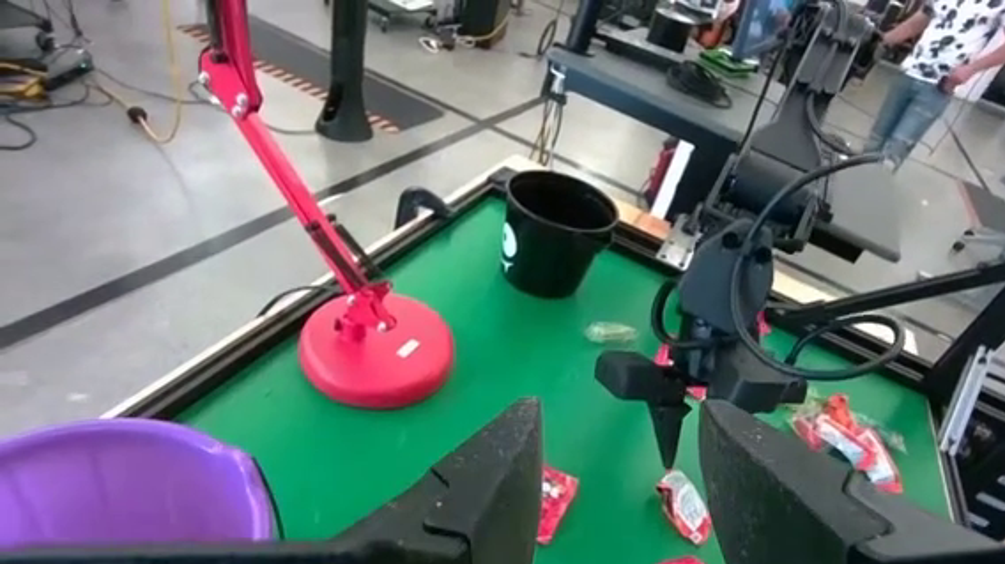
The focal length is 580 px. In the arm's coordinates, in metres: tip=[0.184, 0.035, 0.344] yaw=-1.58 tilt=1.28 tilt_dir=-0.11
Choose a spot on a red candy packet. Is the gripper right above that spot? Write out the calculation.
Red candy packet: at (560, 485)
Where the gripper would land: below the picture
Gap right in the picture ≈ 0.086 m
Gap up in the picture ≈ 0.247 m
Picture right, in the arm's axes = (cos(yaw), sin(yaw)) = (cos(-1.58), sin(-1.58)) = (-0.009, -1.000)
Picture up, in the arm's axes = (-sin(yaw), cos(yaw)) = (1.000, -0.009)
Move = gap right × picture right + gap up × picture up = 0.086 × (-0.009, -1.000) + 0.247 × (1.000, -0.009) = (0.246, -0.088) m
Target = tip + move = (0.184, 0.035) + (0.246, -0.088) = (0.430, -0.053) m
Distance to move = √(0.246² + (-0.088)²) = 0.261 m
Lined up (within 0.02 m)? 0.261 ≥ 0.02, so no
